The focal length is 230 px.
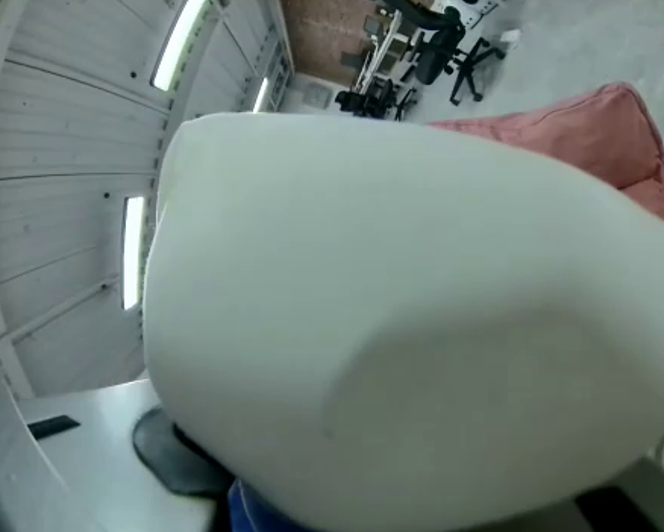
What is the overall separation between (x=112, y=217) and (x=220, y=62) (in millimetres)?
2647

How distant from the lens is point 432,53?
121.6 centimetres

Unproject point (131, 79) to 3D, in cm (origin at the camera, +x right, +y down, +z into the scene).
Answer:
(-177.9, -165.4, 121.4)

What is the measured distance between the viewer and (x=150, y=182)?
215.6 cm

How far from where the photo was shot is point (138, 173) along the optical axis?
6.199ft

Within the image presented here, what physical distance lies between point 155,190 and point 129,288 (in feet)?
4.058

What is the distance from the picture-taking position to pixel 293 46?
3.550 meters

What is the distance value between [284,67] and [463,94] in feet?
13.609

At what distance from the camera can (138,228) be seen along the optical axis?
172.6cm

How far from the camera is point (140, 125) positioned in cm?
160.7

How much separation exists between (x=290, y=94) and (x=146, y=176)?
3.546m

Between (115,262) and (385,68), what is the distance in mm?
4958

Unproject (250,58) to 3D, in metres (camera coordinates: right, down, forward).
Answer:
(-1.428, -3.785, 3.073)

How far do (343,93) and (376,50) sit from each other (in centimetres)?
84.4

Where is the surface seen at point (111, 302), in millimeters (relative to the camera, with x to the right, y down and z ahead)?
(-2645, 492, 2065)

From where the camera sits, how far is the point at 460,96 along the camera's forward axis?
5.350 feet

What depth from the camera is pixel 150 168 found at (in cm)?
206.1

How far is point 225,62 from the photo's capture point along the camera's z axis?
2476 mm
